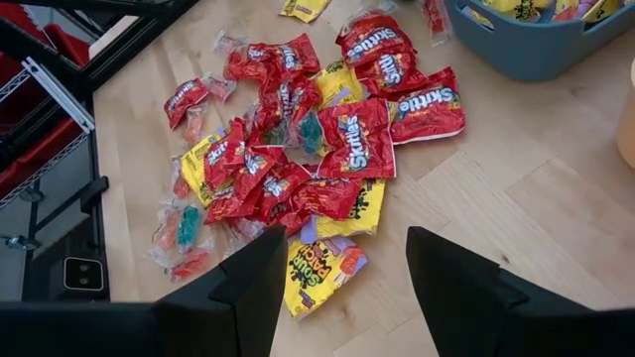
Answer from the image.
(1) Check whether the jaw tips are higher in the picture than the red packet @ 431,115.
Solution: No.
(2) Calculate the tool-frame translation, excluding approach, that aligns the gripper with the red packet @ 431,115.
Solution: 9.1 cm right; 0.9 cm up.
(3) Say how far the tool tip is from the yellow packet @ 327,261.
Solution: 17.5 cm.
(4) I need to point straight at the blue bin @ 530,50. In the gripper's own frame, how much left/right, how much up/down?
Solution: 14.6 cm right; 6.4 cm up.
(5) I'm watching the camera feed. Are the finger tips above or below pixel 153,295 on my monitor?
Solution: Above.
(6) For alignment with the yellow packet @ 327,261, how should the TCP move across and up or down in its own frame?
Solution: 0.4 cm left; 10.5 cm down.
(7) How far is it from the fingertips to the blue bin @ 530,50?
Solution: 22.7 cm.
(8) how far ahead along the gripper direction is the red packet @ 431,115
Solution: 20.3 cm.
